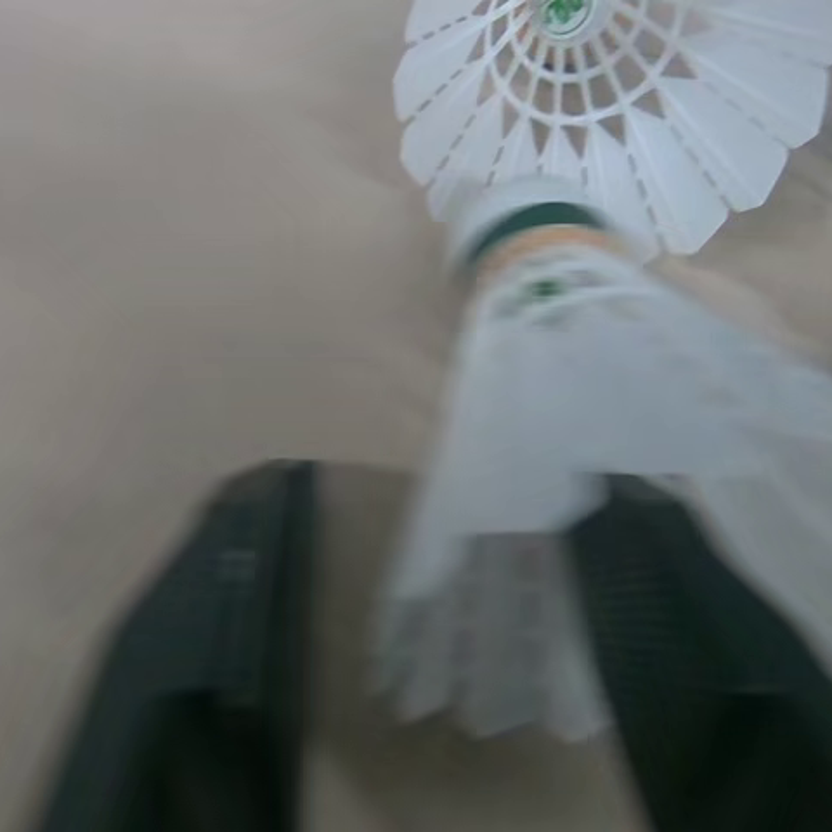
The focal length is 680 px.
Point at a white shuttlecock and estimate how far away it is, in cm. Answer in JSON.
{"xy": [668, 104], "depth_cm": 13.2}
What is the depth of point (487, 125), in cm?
13.4
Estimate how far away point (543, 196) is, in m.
0.117
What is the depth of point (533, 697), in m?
0.081
